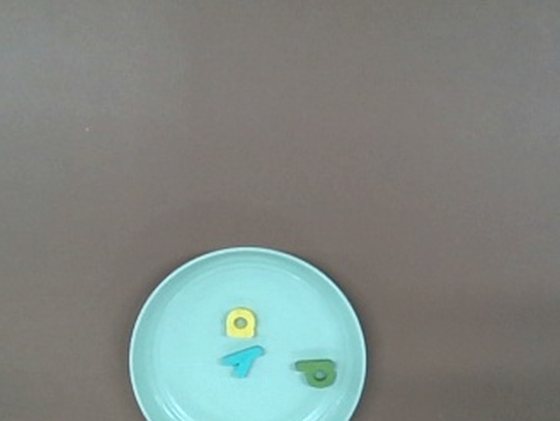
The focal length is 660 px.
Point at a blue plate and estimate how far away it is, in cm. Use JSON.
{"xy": [245, 340], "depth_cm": 56.9}
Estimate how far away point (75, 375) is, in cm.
58.3
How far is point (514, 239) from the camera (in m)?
0.559
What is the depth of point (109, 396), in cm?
58.5
